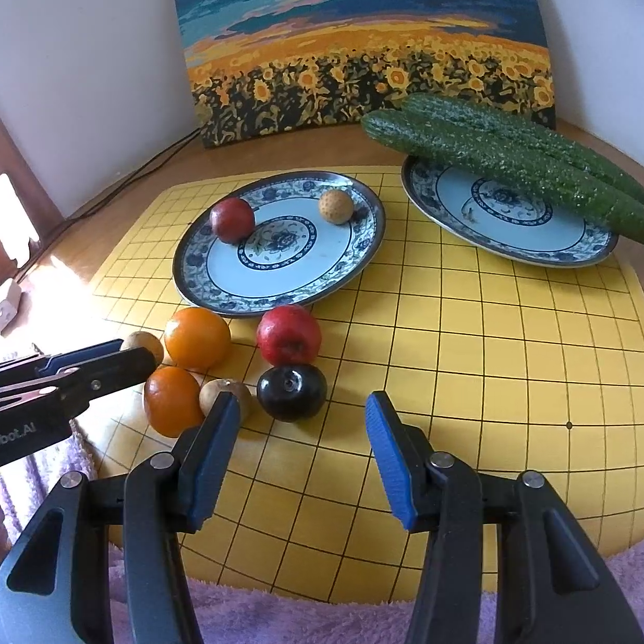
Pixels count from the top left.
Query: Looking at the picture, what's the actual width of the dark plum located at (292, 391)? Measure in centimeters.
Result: 2.9 cm.
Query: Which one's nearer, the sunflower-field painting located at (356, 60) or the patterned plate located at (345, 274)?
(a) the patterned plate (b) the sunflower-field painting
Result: (a)
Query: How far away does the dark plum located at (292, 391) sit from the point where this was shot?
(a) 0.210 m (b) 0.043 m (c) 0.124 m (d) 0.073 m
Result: (c)
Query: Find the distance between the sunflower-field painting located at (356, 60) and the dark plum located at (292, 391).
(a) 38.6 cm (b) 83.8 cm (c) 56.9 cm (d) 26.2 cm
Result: (a)
